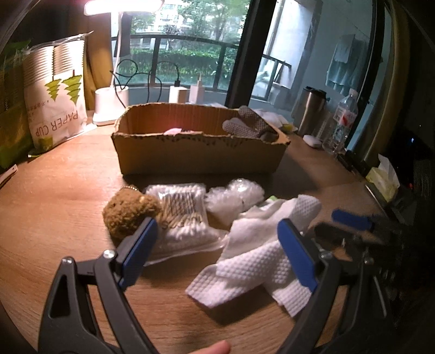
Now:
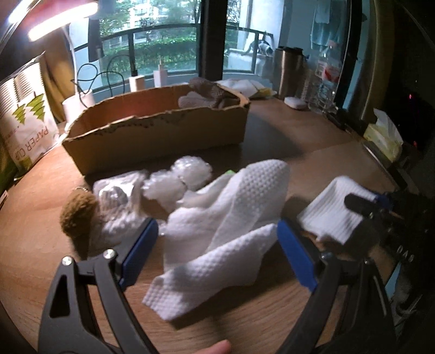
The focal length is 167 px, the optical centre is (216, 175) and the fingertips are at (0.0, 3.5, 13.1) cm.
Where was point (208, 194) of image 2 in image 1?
[267, 211]
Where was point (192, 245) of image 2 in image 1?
[247, 246]
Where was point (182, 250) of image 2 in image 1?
[238, 249]
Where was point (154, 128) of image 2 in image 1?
[213, 147]
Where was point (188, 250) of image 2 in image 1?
[243, 249]
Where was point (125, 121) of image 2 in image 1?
[189, 134]
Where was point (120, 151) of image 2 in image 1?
[173, 160]
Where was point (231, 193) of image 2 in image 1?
[284, 215]
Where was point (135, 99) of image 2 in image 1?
[181, 111]
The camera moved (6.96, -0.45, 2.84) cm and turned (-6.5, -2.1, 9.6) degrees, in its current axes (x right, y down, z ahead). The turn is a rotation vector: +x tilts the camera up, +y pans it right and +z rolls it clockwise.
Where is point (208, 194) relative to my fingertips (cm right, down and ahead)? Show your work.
In image 1: (267, 211)
Lens distortion: small
With the camera's turn undone = (267, 211) rotated by (6.5, 2.1, -9.6) degrees = (277, 183)
Parallax in x = 277 − 208 = 69 px
Pixels from centre = 277 − 216 = 61 px
Depth = (focal length × move right − pixels from centre × move ahead) / parallax = (167 × 6.96 − 61 × 2.84) / 69 = (1162.32 − 173.24) / 69 = 989.08 / 69 = 14.3 cm
Right of the camera = (x − centre x) × depth / focal length = (208 − 216) × 14.3 / 167 = -0.7 cm
Down from the camera = (y − centre y) × depth / focal length = (194 − 175) × 14.3 / 167 = 1.6 cm
Offset = (right, down, depth) − fingertips = (-0.7, 1.6, 14.3) − (0.0, 3.5, 13.1) = (-0.7, -1.9, 1.2) cm
Is that point where the fingertips would close? no
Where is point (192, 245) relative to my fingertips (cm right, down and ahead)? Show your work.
In image 1: (247, 246)
Lens distortion: too large to triangulate
Depth by eye ≈ 12.3 cm
Right of the camera ≈ -1.9 cm
Down from the camera ≈ 5.5 cm
Offset = (right, down, depth) − fingertips = (-1.9, 5.5, 12.3) − (0.0, 3.5, 13.1) = (-1.9, 2.0, -0.8) cm
Is that point where the fingertips would close? maybe
